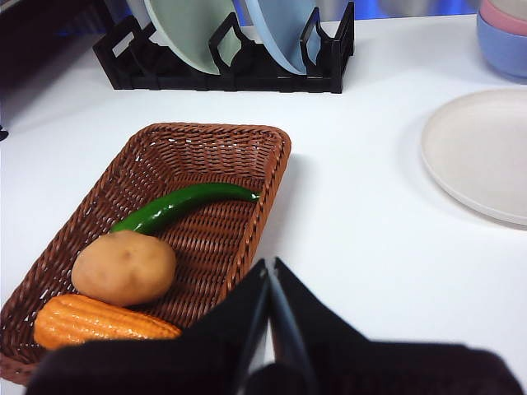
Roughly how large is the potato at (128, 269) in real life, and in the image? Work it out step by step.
Physical span ≈ 8.5 cm
Endpoints: (78, 255), (172, 281)
Span in pixels = √((172 - 78)² + (281 - 255)²) = 98 px
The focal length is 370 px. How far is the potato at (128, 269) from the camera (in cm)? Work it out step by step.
Distance from the camera = focal length · physical span / span in pixels = 370 · 8.5 / 98 = 32.1 cm
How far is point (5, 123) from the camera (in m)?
0.676
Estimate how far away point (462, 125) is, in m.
0.452
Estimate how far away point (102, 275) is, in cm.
31.3
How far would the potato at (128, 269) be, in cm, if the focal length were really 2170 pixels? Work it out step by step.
Distance from the camera = focal length · physical span / span in pixels = 2170 · 8.5 / 98 = 188.2 cm
